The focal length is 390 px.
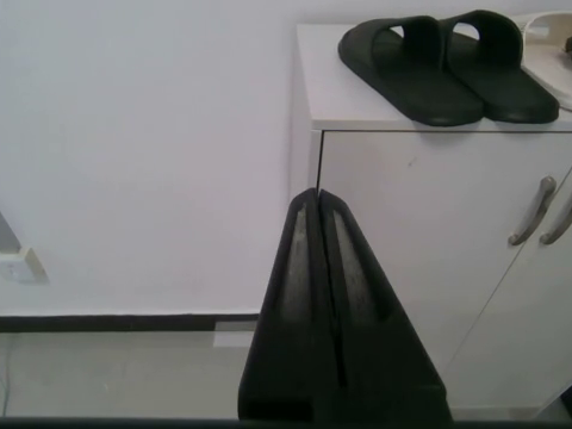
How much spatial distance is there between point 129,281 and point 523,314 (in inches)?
26.77

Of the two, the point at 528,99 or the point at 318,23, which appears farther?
the point at 318,23

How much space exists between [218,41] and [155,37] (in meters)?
0.08

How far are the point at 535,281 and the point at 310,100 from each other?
344mm

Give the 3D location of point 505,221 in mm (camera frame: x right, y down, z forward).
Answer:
(212, 6, 373)

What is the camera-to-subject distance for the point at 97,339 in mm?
860

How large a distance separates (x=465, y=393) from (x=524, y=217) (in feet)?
1.35

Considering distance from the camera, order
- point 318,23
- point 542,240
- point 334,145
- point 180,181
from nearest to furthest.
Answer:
1. point 334,145
2. point 542,240
3. point 318,23
4. point 180,181

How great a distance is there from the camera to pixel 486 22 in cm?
34.8

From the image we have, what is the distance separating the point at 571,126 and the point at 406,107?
140 mm

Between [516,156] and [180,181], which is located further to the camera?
[180,181]

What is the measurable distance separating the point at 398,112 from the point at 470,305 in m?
0.29

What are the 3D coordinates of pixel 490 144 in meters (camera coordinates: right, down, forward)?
(0.164, -0.056, 0.311)

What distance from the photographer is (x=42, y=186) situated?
61.4cm

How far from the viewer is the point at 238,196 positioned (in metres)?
0.65

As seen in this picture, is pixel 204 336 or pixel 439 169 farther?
pixel 204 336

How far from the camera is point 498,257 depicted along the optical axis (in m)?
0.41

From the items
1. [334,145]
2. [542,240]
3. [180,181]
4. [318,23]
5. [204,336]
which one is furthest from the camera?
[204,336]

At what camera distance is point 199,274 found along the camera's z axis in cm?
77.0

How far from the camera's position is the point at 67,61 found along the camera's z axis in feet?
1.63

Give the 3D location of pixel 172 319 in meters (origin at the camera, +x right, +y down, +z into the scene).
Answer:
(-0.252, 0.232, 0.851)

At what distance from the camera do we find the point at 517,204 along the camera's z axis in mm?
358

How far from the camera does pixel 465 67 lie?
340 millimetres
